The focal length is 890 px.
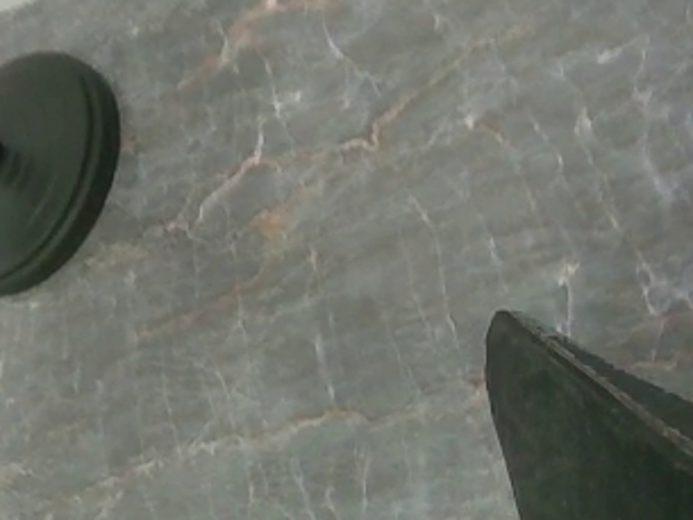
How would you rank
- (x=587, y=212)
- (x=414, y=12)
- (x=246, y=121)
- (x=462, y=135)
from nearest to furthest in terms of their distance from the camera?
(x=587, y=212) → (x=462, y=135) → (x=414, y=12) → (x=246, y=121)

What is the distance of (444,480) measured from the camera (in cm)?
25.5

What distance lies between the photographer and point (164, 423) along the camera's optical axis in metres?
0.310

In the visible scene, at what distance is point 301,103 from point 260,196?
0.037m

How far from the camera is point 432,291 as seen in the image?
27.3 cm

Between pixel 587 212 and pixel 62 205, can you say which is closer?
pixel 587 212

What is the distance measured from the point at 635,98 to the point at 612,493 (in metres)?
0.175

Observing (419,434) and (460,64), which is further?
(460,64)

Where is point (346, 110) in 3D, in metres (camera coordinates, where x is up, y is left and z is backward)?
(0.052, 0.000, -0.307)

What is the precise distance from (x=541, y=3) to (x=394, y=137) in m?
0.062

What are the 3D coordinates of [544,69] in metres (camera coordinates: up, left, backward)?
(0.058, -0.059, -0.274)

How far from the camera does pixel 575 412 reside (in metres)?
0.115

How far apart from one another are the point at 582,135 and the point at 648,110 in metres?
0.019

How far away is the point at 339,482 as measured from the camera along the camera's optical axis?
271 mm

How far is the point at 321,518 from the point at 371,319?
0.203ft

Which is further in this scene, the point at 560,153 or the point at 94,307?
the point at 94,307

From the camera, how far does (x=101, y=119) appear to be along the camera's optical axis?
35.7cm

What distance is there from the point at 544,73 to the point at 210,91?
13.3 centimetres

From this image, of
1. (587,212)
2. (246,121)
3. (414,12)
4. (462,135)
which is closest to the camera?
(587,212)

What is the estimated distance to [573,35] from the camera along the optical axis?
0.892 ft

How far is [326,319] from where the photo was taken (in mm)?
289

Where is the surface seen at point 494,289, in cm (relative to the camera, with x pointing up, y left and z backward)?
(-0.8, -4.2, -26.3)

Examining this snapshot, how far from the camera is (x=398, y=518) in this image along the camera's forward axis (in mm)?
258
